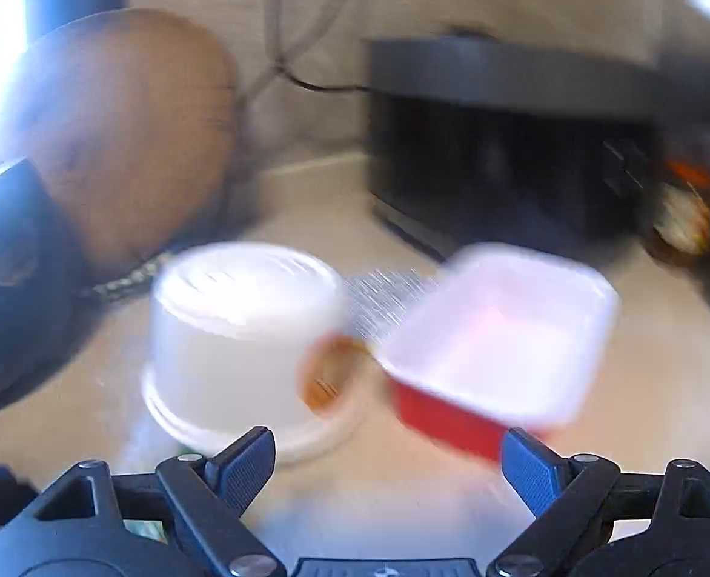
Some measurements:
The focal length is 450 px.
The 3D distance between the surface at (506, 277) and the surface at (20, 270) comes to forty-one centimetres.
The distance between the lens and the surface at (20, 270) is thirty centimetres.
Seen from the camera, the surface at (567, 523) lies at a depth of six centimetres.
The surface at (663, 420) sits twenty-eight centimetres from the camera.
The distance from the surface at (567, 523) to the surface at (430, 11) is seventy-five centimetres.
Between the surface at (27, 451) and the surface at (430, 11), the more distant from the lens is the surface at (430, 11).
